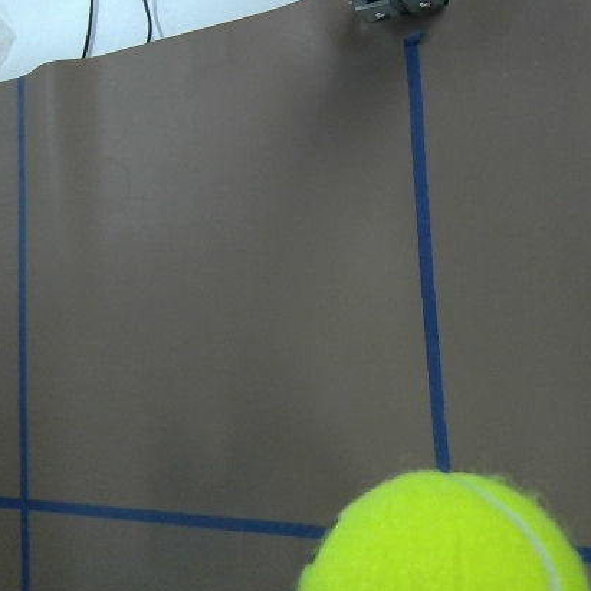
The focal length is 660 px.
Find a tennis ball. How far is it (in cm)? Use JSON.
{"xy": [432, 539], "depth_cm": 13.0}
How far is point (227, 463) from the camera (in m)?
0.51
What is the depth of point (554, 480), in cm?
41.7
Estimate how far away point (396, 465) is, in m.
0.46
